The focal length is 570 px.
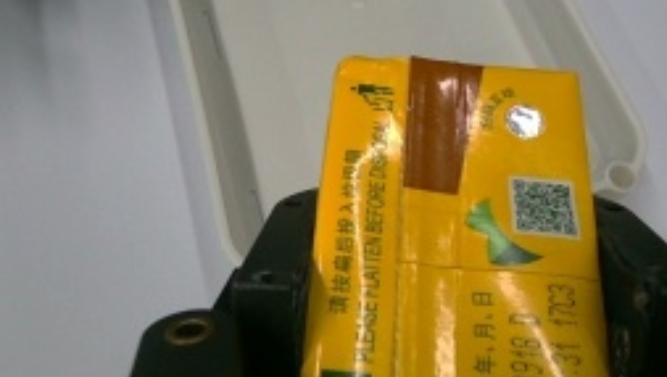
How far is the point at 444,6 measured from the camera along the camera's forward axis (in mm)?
331

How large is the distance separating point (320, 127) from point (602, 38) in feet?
0.596

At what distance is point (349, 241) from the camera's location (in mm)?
85

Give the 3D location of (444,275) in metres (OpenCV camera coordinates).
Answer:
(0.016, 0.012, 0.081)

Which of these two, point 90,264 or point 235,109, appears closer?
point 90,264

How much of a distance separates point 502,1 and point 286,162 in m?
0.161

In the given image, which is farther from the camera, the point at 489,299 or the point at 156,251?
the point at 156,251

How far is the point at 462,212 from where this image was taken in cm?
8.5

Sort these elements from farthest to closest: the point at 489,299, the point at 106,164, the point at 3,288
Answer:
the point at 106,164, the point at 3,288, the point at 489,299

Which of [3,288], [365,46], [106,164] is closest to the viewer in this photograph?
[3,288]

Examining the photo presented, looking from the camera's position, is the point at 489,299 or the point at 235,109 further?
the point at 235,109

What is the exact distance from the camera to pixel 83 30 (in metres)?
0.333

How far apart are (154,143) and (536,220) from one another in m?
0.254

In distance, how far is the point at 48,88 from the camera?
12.53 inches

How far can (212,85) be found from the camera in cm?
30.0

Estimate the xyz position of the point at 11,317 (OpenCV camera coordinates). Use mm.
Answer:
(-144, 58, 272)

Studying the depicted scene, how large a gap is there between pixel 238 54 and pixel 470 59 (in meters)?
0.129

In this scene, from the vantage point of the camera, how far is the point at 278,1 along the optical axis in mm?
336

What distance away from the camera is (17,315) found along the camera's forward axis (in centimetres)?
27.2

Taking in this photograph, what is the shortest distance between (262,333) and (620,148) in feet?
0.829

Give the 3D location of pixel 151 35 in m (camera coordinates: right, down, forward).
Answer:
(-0.101, -0.086, 0.331)

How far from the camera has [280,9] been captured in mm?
333

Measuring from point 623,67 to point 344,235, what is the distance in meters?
0.305
